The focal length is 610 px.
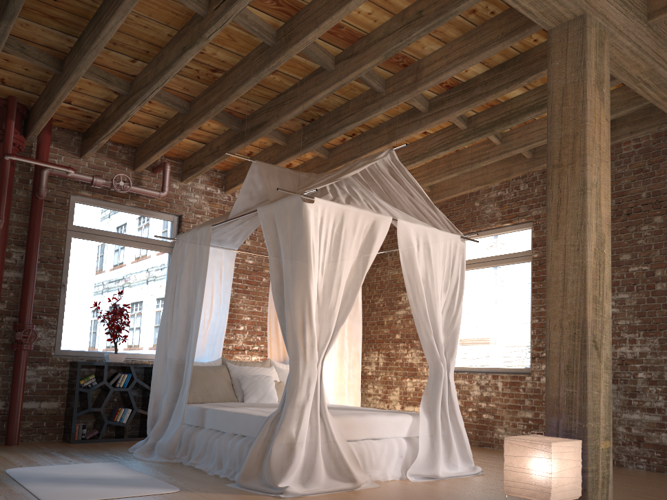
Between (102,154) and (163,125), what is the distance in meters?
0.93

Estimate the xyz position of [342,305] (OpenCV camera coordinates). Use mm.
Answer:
(68, 425, 4628)

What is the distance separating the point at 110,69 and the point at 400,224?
300 cm

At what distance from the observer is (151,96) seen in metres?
5.62

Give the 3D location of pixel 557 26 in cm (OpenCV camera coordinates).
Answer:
(145, -145, 403)

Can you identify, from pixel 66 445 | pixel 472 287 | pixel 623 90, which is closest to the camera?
pixel 623 90

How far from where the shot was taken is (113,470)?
4658mm

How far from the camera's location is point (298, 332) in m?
4.32

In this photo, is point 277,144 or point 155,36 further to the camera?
point 277,144

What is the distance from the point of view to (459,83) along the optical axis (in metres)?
5.78

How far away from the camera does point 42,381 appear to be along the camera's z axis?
6441 millimetres

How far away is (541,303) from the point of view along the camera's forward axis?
6733mm

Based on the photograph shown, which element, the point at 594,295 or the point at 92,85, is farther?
the point at 92,85

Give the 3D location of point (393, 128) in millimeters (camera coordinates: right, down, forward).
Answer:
(621, -1265, 6465)

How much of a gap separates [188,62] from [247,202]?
1.30m

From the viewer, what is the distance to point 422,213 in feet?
18.2

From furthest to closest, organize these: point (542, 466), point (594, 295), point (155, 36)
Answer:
point (155, 36) > point (594, 295) > point (542, 466)

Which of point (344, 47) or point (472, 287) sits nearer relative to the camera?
point (344, 47)

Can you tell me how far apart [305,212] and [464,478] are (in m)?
2.51

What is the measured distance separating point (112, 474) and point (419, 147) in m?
4.57

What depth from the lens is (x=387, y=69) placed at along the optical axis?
5.58 metres

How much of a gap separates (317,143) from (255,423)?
10.3 feet

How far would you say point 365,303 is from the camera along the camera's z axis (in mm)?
9170
